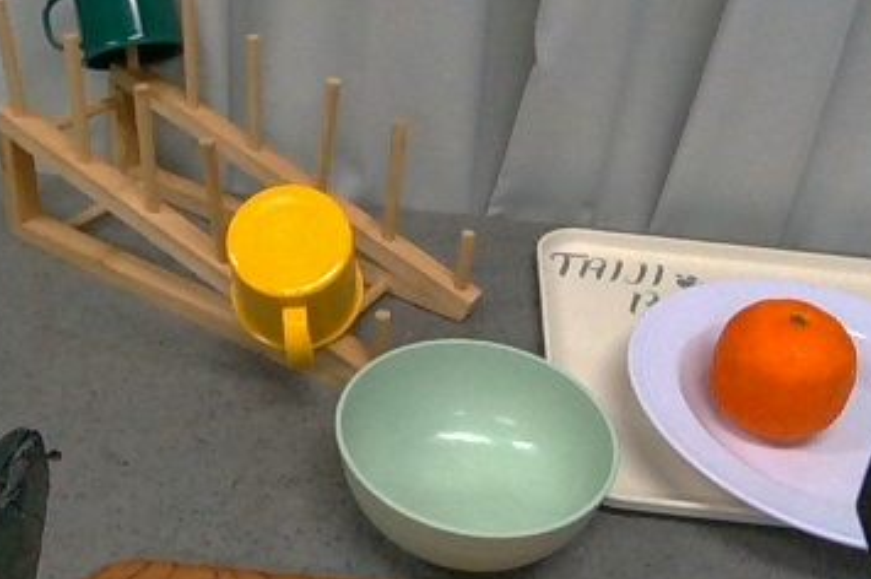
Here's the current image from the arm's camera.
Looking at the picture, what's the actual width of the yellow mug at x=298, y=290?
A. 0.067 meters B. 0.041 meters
A
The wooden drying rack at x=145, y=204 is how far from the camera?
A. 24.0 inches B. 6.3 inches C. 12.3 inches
A
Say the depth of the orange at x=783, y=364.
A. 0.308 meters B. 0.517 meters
B
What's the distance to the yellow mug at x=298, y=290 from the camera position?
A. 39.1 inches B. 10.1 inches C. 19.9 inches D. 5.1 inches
C
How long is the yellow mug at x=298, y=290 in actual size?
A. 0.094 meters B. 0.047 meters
A
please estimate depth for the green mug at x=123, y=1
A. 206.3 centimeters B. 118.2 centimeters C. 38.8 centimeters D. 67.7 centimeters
D
